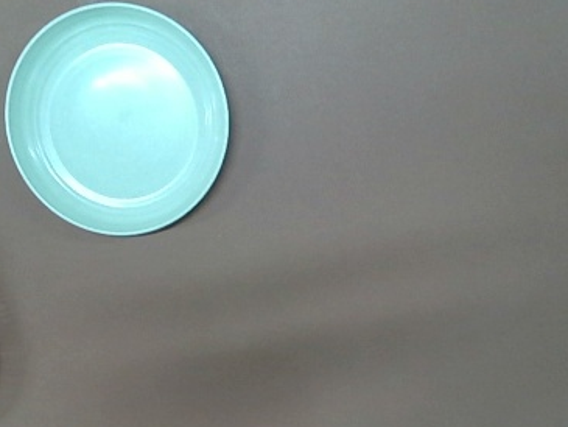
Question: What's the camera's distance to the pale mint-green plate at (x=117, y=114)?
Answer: 54.2 cm

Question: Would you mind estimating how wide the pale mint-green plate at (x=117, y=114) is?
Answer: 19.6 cm

